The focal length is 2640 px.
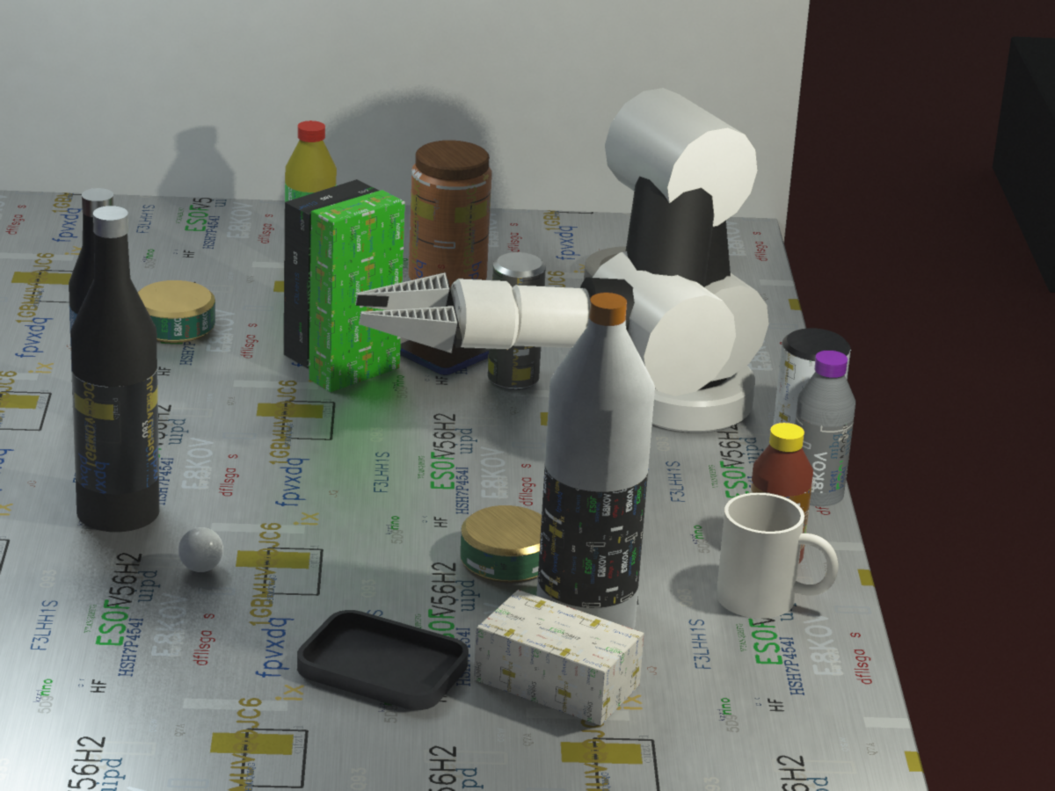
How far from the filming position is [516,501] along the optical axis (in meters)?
2.488

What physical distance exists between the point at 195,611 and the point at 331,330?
16.91 inches

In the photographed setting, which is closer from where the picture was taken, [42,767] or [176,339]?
[42,767]

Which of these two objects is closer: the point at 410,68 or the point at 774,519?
the point at 774,519

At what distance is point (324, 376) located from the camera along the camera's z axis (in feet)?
8.724

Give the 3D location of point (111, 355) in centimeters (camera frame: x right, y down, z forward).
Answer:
(-36.6, -3.5, 231.7)

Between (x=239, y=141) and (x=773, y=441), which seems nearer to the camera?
(x=773, y=441)

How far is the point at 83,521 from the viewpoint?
94.95 inches

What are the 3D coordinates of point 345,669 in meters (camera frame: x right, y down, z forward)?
(-0.153, 0.231, 2.220)

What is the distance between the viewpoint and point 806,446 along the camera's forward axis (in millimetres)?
2484

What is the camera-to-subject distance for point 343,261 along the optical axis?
260.1 centimetres

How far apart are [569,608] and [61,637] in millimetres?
434

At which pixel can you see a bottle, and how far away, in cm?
(114, 390), 233.4 cm

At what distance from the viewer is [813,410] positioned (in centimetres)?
246.5

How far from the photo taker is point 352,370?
2.669 meters

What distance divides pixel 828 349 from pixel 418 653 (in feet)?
1.786

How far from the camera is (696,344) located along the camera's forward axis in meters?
2.446

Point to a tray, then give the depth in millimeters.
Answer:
(382,659), 2236 millimeters

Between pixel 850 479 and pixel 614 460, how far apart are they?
1948 mm
